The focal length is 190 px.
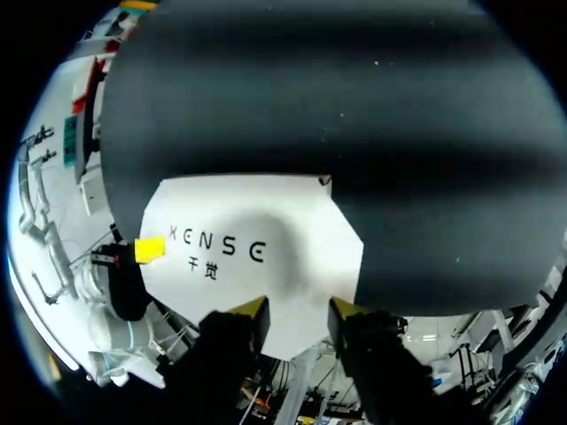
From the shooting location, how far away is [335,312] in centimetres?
9.4

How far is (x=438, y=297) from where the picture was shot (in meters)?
0.172

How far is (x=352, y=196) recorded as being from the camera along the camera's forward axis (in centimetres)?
16.2

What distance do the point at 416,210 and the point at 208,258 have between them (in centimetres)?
19.9

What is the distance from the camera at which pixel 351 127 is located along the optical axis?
136mm

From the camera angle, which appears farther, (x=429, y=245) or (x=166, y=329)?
(x=166, y=329)

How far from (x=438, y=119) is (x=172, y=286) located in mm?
324

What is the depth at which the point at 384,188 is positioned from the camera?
149 mm

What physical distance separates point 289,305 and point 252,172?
0.134m

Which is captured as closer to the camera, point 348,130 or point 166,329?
point 348,130

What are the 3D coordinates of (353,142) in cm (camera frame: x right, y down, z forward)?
(4.8, -7.2, 14.2)

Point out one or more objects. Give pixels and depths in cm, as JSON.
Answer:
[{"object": "box lid", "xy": [302, 221], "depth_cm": 13.8}]

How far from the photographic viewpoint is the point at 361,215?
0.546 feet

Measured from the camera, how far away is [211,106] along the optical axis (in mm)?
162

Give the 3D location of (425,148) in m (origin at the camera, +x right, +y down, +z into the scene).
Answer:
(0.112, -0.069, 0.121)

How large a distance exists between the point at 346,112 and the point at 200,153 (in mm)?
170

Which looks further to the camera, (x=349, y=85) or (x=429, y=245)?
(x=429, y=245)

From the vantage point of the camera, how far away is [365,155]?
0.469ft
